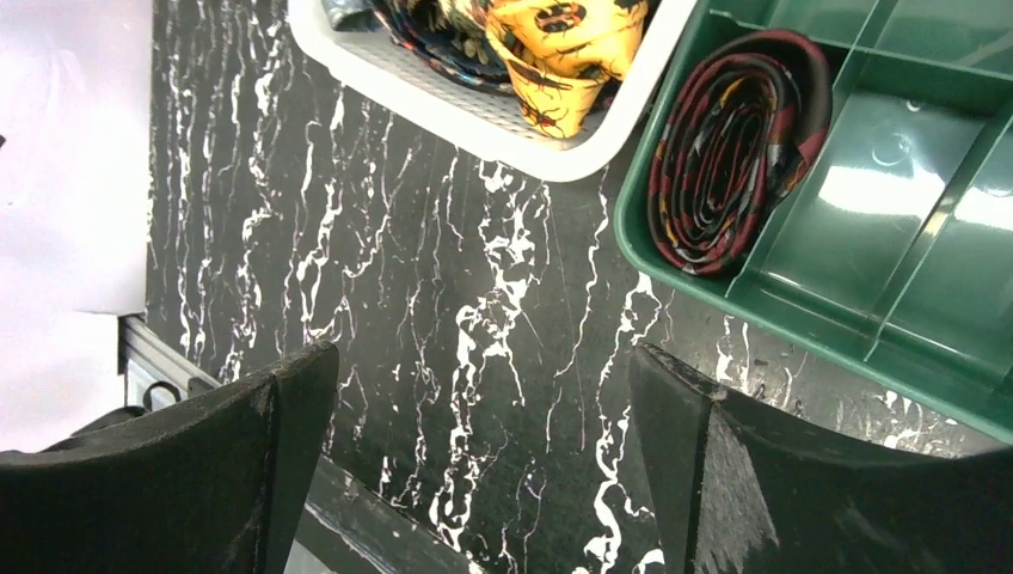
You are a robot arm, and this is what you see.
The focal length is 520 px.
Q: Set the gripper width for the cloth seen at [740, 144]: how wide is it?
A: 6.3 cm
